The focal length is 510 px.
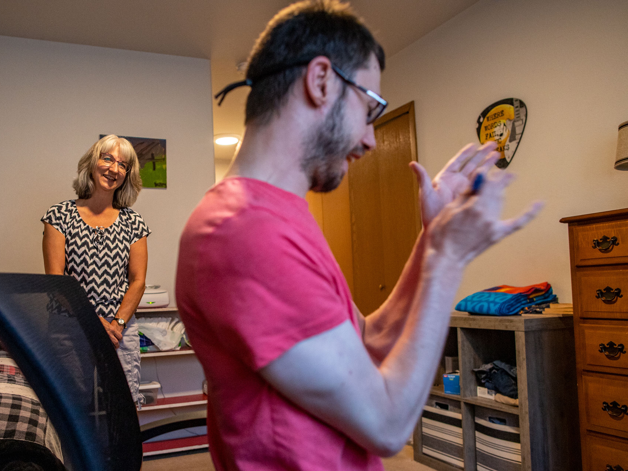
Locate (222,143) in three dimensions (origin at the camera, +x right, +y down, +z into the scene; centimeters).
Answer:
(-111, -112, 623)

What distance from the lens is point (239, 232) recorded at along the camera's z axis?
24.5 inches

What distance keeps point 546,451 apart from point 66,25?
4.01m

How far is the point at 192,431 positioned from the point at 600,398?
265cm

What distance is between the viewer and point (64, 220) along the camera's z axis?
223 centimetres

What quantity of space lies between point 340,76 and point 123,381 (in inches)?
28.7

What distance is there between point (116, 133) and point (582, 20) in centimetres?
325

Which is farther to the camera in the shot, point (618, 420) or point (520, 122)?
point (520, 122)

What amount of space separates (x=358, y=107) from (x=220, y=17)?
3240 mm

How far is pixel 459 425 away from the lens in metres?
2.82

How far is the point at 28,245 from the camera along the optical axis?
3624 millimetres

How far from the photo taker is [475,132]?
11.5 feet

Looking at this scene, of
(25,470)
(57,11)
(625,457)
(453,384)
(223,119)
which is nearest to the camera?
(25,470)

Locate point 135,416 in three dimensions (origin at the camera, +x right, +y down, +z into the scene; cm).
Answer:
(-37, 38, 106)

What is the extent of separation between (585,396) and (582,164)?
1236 millimetres

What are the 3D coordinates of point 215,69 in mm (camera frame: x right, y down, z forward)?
(-885, -1490, 4580)

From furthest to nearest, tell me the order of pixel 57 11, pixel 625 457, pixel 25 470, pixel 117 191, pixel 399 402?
1. pixel 57 11
2. pixel 117 191
3. pixel 625 457
4. pixel 25 470
5. pixel 399 402

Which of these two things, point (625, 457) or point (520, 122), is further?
point (520, 122)

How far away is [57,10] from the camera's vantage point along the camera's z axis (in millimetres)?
3442

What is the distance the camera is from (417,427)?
3.12 metres

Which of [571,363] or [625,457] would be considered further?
[571,363]

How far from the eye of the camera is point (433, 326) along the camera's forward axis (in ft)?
2.20

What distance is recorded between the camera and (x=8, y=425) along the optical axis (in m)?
1.58
